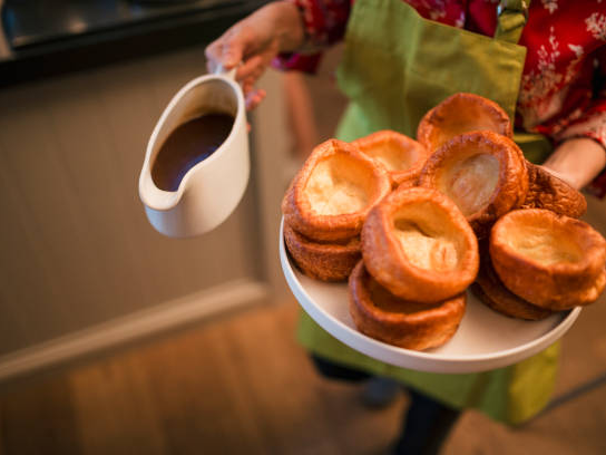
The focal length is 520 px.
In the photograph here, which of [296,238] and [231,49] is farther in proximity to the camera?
[231,49]

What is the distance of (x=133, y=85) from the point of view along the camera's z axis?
1169 mm

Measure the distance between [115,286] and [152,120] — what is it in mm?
583

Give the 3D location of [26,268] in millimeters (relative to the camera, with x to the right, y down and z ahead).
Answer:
(-737, 108, 1400)

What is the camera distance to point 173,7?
1.08 meters

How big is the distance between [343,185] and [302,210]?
78 mm

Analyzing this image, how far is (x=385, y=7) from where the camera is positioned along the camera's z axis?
0.76 metres

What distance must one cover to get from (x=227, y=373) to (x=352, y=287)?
50.0 inches

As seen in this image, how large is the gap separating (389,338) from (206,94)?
1.31 feet

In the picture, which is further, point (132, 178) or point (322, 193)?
point (132, 178)

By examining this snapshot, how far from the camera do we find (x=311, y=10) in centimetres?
87

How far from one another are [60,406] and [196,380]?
42 centimetres

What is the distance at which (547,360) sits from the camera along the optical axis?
1030mm

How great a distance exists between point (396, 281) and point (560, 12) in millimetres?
444

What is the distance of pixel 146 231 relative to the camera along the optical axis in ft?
4.83

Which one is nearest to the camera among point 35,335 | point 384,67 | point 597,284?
point 597,284

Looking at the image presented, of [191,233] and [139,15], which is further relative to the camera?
[139,15]

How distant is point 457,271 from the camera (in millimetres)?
522

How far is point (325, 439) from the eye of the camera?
156 cm

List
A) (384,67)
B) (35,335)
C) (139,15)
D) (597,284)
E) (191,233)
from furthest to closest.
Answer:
1. (35,335)
2. (139,15)
3. (384,67)
4. (191,233)
5. (597,284)

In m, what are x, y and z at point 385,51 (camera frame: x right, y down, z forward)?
(0.13, -0.27, 0.79)

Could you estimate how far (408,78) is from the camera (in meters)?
0.76

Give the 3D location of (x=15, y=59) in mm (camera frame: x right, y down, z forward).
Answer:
(-547, -318, 998)
